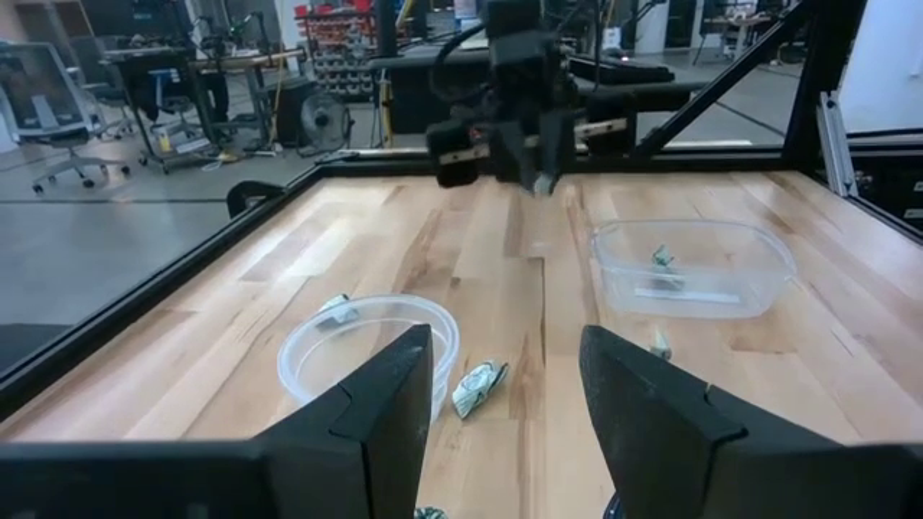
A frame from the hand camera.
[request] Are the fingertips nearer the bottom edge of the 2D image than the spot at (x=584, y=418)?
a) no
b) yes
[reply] a)
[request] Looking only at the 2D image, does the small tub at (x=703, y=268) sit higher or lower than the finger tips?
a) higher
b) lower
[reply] a)
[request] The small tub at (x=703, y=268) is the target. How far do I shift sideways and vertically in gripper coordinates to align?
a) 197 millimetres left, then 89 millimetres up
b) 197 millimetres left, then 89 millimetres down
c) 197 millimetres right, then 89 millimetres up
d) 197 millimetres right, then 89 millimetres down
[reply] d)
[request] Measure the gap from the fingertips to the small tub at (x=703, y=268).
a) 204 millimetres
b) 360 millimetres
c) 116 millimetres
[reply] b)
